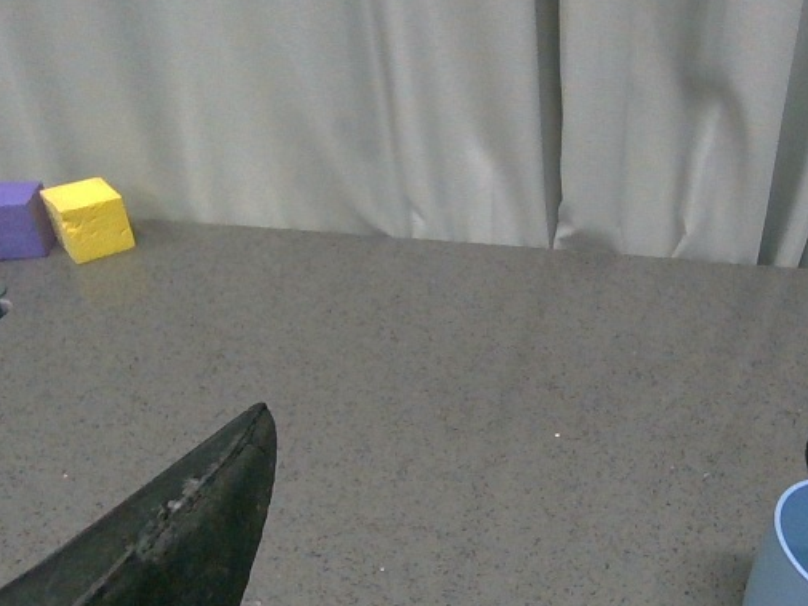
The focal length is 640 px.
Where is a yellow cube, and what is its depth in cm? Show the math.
Pixel: (88, 221)
Endpoints: (77, 182), (102, 258)
Apparent span = √((102 − 77)² + (258 − 182)²) = 80 px
Physical span ≈ 8.2 cm
Distance from the camera = focal length × physical span ÷ apparent span = 640 × 8.2 ÷ 80 = 65.6 cm
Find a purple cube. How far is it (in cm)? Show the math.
Pixel: (8, 221)
Endpoints: (8, 181), (14, 259)
Apparent span = √((14 − 8)² + (259 − 181)²) = 78 px
Physical span ≈ 8.1 cm
Distance from the camera = focal length × physical span ÷ apparent span = 640 × 8.1 ÷ 78 = 66.5 cm
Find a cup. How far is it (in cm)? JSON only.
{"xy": [800, 598], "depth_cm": 27.9}
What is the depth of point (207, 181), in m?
0.70
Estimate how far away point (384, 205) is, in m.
0.70
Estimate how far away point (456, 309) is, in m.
0.61
